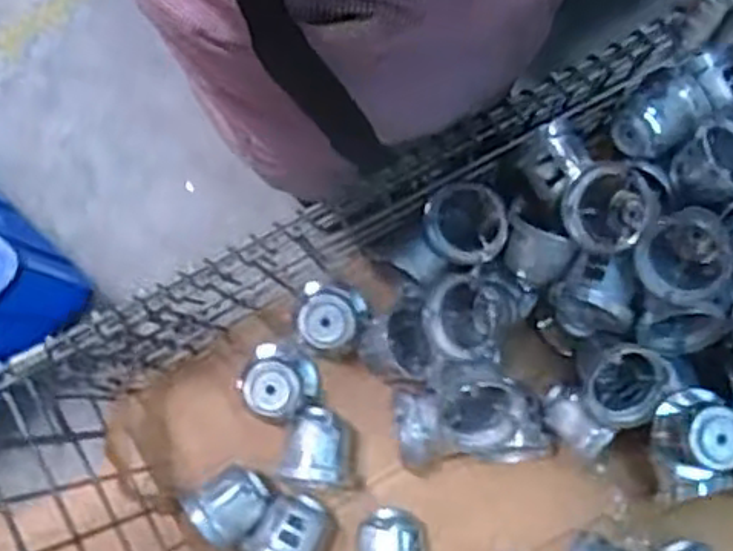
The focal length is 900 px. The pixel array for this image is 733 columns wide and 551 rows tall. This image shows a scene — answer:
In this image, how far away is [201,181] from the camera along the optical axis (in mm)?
1337

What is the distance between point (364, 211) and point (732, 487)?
49.2cm

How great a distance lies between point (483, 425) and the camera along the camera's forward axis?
3.108ft

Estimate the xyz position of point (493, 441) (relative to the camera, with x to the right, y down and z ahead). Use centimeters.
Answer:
(13.5, 17.5, 96.2)

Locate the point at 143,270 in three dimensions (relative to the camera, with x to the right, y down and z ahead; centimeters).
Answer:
(-32.2, -0.8, 131.4)

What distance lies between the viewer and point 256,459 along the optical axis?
1048 millimetres

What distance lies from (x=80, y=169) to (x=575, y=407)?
2.639 feet

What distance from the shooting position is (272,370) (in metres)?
1.018

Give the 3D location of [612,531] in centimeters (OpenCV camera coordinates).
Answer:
(28.3, 29.3, 104.0)

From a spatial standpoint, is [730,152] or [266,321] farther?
[266,321]

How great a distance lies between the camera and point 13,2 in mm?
1385

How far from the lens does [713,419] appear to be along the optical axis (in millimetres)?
892

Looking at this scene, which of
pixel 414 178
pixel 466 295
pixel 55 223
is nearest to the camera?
pixel 414 178

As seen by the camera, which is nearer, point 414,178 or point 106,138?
point 414,178

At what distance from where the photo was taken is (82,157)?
1.347 metres

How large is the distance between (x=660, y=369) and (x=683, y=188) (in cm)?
19.7

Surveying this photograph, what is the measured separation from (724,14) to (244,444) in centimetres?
70.5

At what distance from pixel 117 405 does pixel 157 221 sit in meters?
0.365

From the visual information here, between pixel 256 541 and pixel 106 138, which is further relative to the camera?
pixel 106 138

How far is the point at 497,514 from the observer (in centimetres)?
104.4

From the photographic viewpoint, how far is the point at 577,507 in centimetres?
103.6

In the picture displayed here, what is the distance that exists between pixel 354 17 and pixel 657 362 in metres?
0.613

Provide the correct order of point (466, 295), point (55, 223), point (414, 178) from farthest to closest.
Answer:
1. point (55, 223)
2. point (466, 295)
3. point (414, 178)
